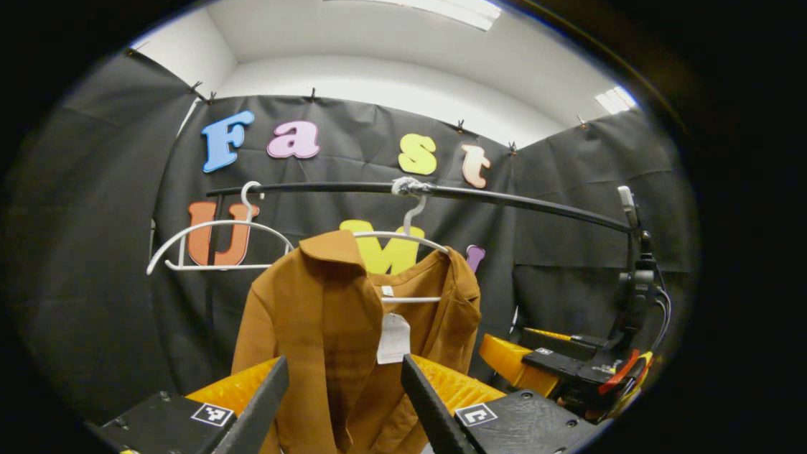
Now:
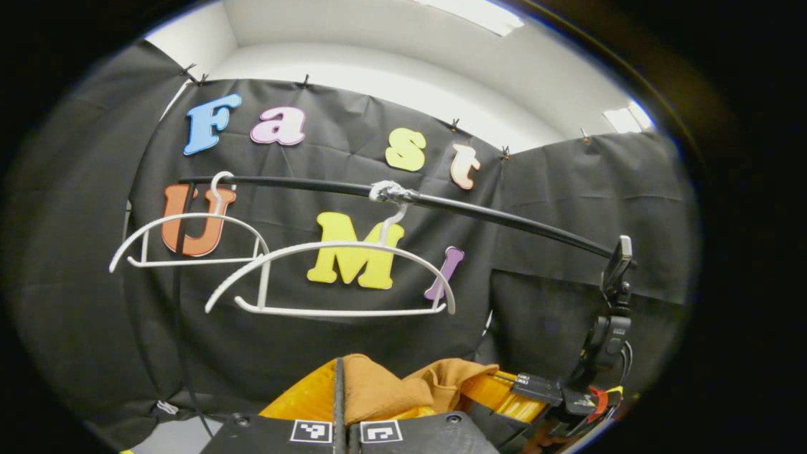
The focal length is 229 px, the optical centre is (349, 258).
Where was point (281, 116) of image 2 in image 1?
[294, 130]
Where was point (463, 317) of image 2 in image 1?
[490, 315]
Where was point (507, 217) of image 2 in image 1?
[524, 200]
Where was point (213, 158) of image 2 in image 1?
[233, 174]
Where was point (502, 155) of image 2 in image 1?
[510, 151]
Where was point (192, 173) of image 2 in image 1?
[214, 188]
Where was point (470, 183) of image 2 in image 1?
[483, 182]
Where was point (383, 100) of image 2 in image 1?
[389, 108]
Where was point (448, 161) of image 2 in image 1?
[459, 162]
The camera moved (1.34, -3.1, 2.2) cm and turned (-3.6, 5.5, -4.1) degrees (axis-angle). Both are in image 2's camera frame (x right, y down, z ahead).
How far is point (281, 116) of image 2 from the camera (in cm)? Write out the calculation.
Match in image 1: (294, 130)
Lens distortion: too large to triangulate
Depth ≈ 77.7 cm
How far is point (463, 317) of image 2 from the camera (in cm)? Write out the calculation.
Match in image 1: (490, 315)
Lens distortion: too large to triangulate
Depth ≈ 90.2 cm
